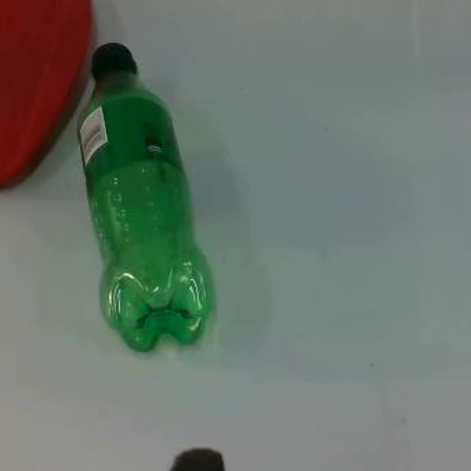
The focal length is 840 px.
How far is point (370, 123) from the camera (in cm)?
59.7
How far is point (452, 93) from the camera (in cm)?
61.7
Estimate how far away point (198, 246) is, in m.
0.48
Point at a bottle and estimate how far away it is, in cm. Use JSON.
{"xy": [155, 290], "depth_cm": 44.8}
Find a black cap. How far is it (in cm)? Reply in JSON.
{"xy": [112, 55], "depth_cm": 58.1}
